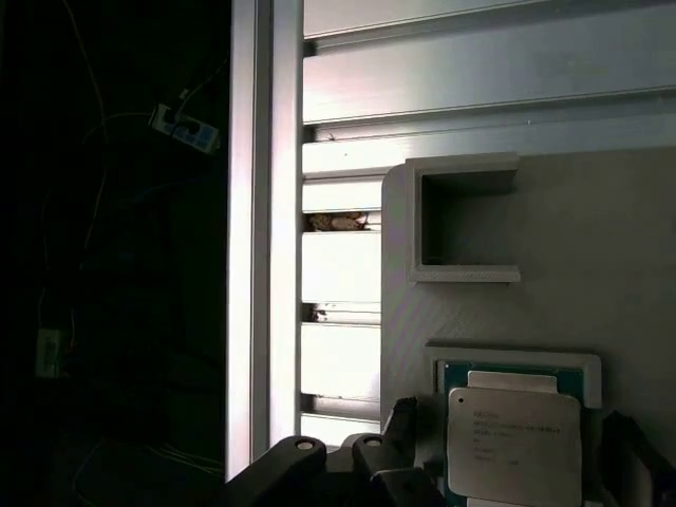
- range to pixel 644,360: 130 millimetres
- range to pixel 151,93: 1225 millimetres
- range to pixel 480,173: 128 millimetres
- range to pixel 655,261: 129 millimetres
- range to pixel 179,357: 1155 millimetres
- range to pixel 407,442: 133 millimetres
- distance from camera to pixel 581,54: 140 millimetres
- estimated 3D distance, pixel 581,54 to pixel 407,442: 141 millimetres
